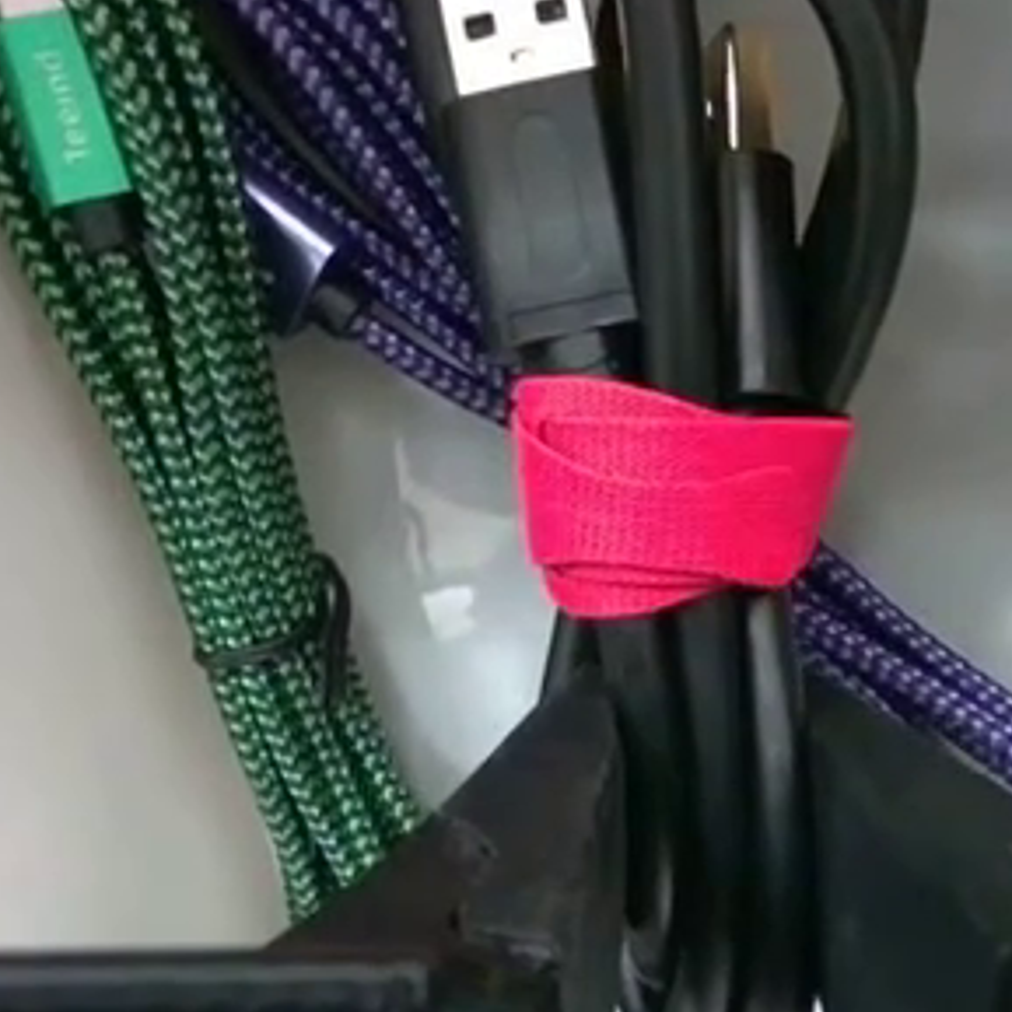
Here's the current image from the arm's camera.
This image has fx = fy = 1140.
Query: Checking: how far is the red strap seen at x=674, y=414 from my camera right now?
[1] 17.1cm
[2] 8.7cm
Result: 2
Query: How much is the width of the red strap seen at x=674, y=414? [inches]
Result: 0.6in
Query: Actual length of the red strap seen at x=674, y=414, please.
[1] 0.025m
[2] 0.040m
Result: 1
